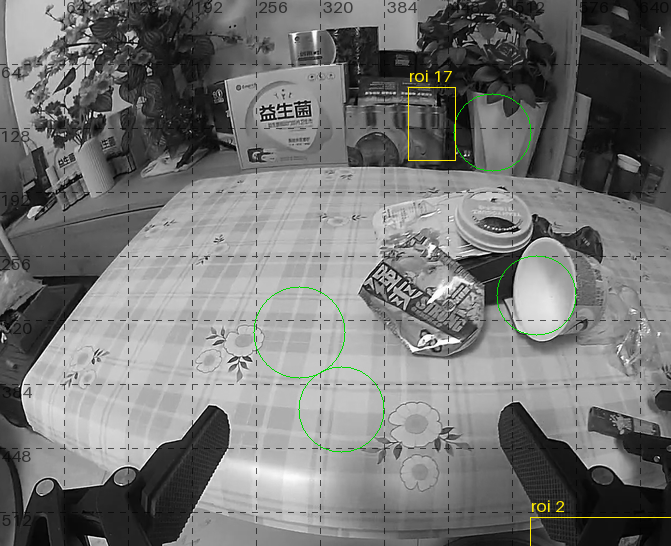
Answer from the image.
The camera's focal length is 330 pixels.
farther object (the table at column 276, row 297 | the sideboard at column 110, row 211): The sideboard.
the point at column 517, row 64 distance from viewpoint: 0.41 metres.
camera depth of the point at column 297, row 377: 0.26 metres.
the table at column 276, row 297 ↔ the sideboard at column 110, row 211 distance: 0.76 metres.
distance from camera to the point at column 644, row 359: 0.23 metres.
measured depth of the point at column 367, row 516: 0.18 metres.
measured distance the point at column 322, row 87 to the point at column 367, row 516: 0.72 metres.
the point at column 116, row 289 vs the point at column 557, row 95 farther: The point at column 557, row 95.
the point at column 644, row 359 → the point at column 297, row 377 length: 0.36 metres.
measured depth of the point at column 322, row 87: 0.63 metres.
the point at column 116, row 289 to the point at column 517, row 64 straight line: 0.70 metres.
